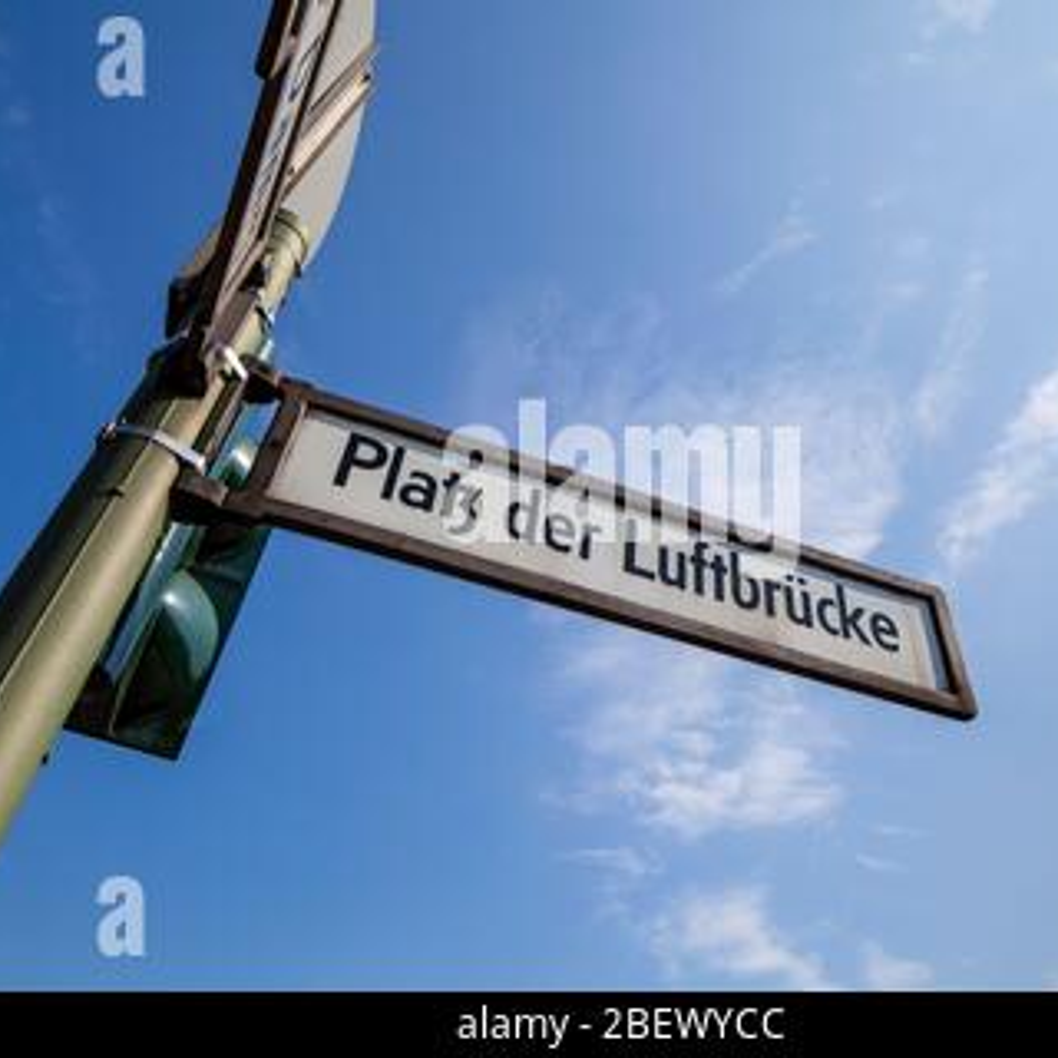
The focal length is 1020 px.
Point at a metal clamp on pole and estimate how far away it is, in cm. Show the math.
Location: (160, 441)
Edges: (107, 428), (206, 461)
Apparent size = √((206 − 107)² + (461 − 428)²) = 104 px
Real size ≈ 12.4 cm
Depth = focal length × real size ÷ apparent size = 1020 × 12.4 ÷ 104 = 121.6 cm
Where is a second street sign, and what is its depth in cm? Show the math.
Location: (600, 550)
Edges: (262, 451), (963, 669)
Apparent size = √((963 − 262)² + (669 − 451)²) = 734 px
Real size ≈ 106.1 cm
Depth = focal length × real size ÷ apparent size = 1020 × 106.1 ÷ 734 = 147.4 cm
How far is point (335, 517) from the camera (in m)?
1.312
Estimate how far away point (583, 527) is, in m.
1.491
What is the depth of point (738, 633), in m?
1.452
